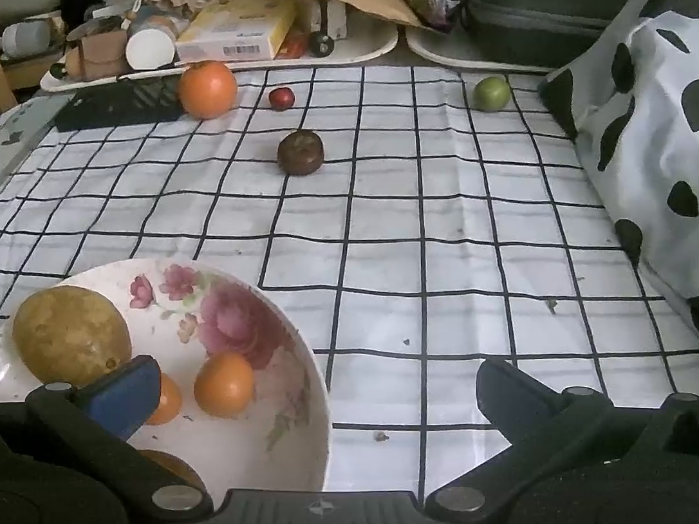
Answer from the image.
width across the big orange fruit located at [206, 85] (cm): 5.1
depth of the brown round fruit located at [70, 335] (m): 0.196
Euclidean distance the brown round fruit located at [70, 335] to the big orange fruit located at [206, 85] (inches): 10.0
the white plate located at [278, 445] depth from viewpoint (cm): 19.7
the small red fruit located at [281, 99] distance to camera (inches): 15.6
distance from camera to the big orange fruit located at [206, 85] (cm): 37.9
